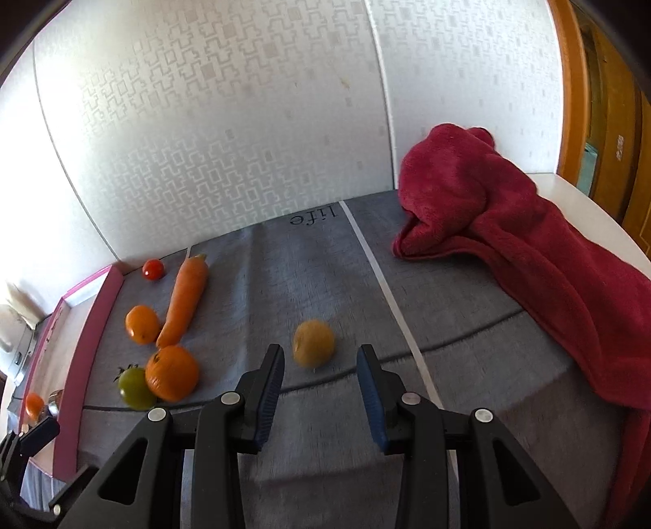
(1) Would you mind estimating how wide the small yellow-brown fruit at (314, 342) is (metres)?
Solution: 0.025
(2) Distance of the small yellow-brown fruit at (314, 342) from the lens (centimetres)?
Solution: 13.6
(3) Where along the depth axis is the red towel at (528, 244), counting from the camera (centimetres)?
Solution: 14.4
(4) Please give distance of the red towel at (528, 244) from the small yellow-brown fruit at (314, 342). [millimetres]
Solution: 178
